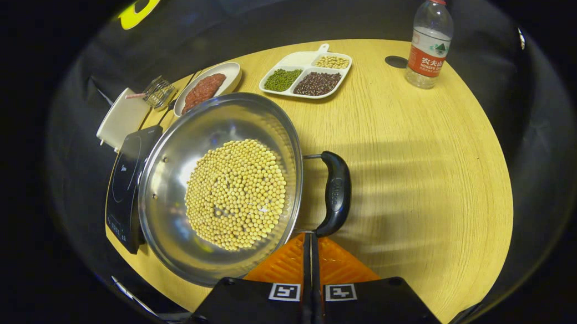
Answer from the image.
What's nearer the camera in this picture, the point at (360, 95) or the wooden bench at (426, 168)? I'd say the wooden bench at (426, 168).
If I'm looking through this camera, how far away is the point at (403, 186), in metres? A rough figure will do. Approximately 0.18 metres.
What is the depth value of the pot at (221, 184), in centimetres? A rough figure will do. Close to 25 centimetres.
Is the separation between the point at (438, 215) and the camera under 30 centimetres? yes
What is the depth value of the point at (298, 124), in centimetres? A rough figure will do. Somewhere near 27 centimetres.
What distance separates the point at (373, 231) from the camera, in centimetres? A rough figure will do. The camera is 17 centimetres from the point at (373, 231).
